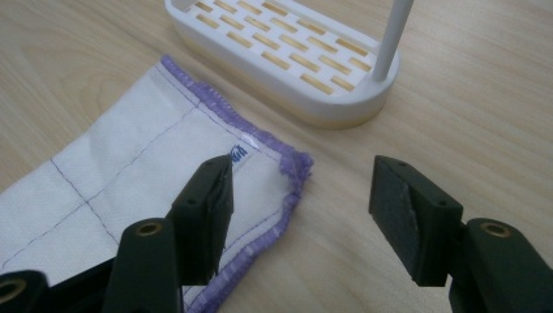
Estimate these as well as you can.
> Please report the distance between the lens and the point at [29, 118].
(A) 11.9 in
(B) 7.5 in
(B)
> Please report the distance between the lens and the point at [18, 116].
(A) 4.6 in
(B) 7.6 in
(B)
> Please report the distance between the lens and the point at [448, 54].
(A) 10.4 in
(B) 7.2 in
(B)
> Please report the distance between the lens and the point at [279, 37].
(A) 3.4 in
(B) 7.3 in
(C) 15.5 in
(B)
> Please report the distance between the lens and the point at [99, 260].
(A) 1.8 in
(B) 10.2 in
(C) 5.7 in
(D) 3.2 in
(C)
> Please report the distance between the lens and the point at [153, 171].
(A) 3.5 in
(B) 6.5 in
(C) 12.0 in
(B)
